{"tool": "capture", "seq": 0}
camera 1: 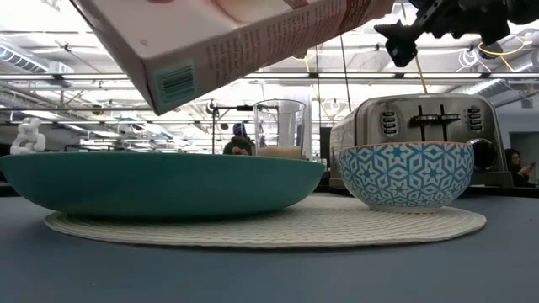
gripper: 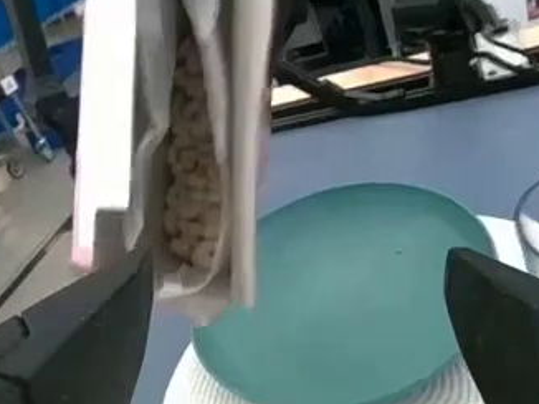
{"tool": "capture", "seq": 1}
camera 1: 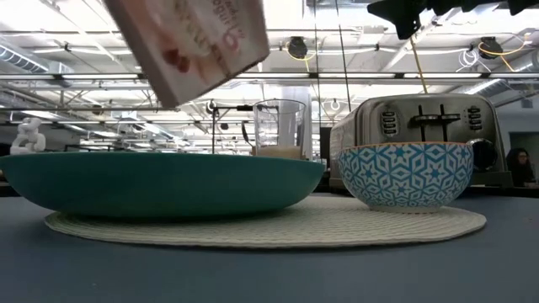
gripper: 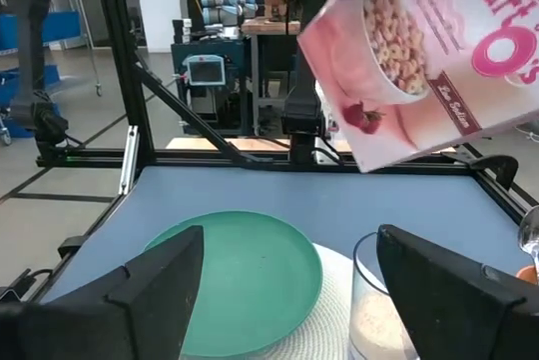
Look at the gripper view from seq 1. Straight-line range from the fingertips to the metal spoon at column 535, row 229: 13.1 inches.
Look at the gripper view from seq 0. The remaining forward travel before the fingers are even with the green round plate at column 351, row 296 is 11.4 inches.
